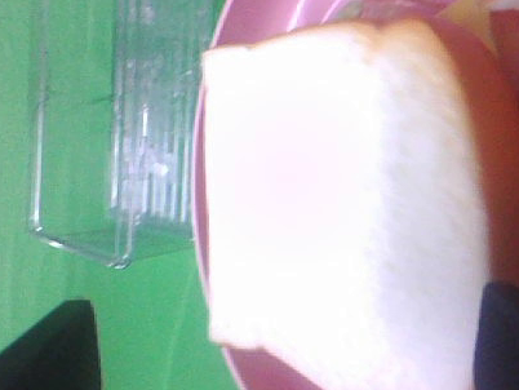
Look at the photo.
Operator: Suppose you drive the end effector forward by 8 centimeters. Would you still come up short of the bread slice at pixel <369, 186>? Return a boolean.
Robot: false
Operator: the move, not forward, that aims the claw at the bread slice at pixel <369, 186> in cm?
Robot: 2.4 centimeters right, 1.2 centimeters up
